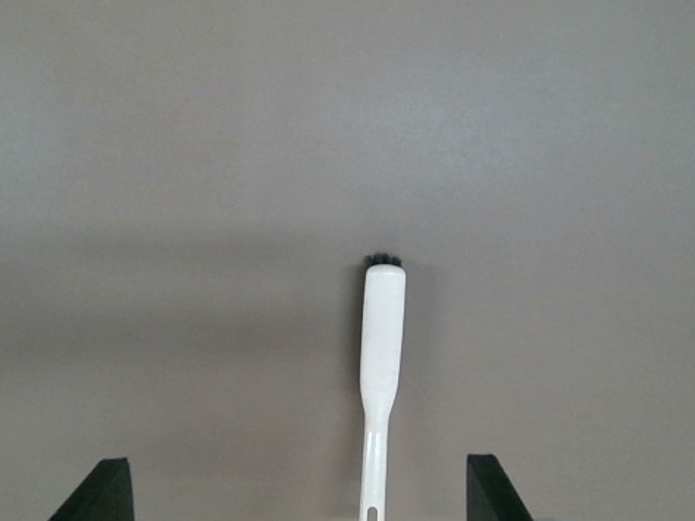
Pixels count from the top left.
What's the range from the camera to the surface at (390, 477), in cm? 61.9 cm
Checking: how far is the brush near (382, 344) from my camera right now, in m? 0.549 m
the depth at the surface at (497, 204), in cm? 57.8 cm
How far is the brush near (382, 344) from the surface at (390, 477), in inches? 6.8 in
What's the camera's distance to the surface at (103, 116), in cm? 56.2 cm
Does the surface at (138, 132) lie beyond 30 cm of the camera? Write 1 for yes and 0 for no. 1
